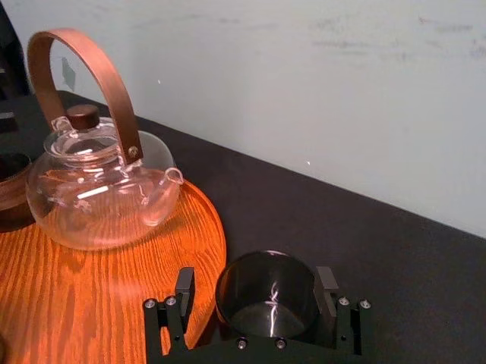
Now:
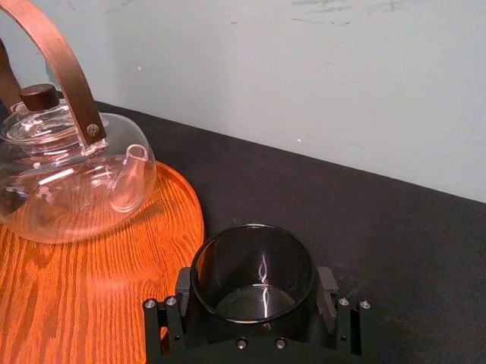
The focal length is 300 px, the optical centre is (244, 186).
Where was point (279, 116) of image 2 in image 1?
[292, 140]
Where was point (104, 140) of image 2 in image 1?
[140, 160]
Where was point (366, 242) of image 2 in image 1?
[369, 265]
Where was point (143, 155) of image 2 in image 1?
[178, 179]
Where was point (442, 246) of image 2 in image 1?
[435, 272]
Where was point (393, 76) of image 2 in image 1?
[400, 117]
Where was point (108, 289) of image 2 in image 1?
[140, 296]
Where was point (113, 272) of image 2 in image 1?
[143, 280]
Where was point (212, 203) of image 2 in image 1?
[229, 219]
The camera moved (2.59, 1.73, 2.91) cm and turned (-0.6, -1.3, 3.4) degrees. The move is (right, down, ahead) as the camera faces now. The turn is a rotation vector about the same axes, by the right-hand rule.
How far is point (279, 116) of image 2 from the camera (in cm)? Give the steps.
Same point in image 1: (292, 140)
Lens distortion: small
Without the rotation = (292, 140) rotated by (0.6, 1.3, -3.4) degrees = (296, 134)
Disparity in y = 134 − 116 = 18 px
Pixels from centre = 134 − 186 = -52 px
Depth = (focal length × move down − pixels from centre × move ahead) / disparity = (300 × 1.73 − (-52) × 2.91) / 18 = (519 − (-151.32)) / 18 = 670.32 / 18 = 37.2 cm
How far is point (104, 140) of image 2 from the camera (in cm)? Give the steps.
Same point in image 1: (140, 160)
Lens distortion: small
Without the rotation = (140, 160) rotated by (0.6, 1.3, -3.4) degrees = (146, 163)
Disparity in x = 146 − 104 = 42 px
Pixels from centre = 146 − 244 = -98 px
Depth = (focal length × move right − pixels from centre × move ahead) / disparity = (300 × 2.59 − (-98) × 2.91) / 42 = (777 − (-285.18)) / 42 = 1062.18 / 42 = 25.3 cm
